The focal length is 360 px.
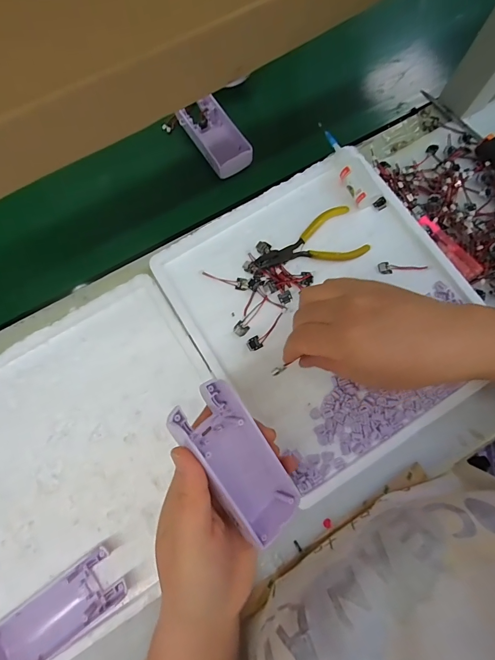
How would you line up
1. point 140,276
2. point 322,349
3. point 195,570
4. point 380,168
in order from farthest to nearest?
point 380,168 > point 140,276 > point 322,349 > point 195,570

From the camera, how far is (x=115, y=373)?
335 mm

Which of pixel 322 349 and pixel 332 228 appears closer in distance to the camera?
pixel 322 349

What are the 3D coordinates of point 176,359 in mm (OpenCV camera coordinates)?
(-66, 28, 333)

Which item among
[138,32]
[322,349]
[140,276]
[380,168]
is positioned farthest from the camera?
[380,168]

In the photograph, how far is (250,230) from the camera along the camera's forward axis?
0.37m

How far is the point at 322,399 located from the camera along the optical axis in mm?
330

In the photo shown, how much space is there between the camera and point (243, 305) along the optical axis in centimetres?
34.9

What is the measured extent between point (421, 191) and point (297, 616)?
0.41 meters

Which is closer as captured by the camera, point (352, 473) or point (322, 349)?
point (322, 349)

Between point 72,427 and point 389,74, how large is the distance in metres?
0.56

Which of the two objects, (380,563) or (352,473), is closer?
(380,563)

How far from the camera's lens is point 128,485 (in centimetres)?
31.5

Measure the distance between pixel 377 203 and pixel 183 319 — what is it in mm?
233

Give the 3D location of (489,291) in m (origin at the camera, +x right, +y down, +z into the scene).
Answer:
(0.248, -0.039, 0.364)

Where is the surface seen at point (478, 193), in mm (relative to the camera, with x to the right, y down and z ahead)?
(253, -149, 390)

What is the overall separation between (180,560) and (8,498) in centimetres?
20.3

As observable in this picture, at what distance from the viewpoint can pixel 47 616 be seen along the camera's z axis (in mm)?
286

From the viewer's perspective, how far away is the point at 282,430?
1.081 feet

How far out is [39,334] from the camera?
335 mm

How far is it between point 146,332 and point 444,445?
303mm

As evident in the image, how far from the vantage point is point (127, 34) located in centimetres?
17.7

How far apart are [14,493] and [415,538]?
1.057 ft
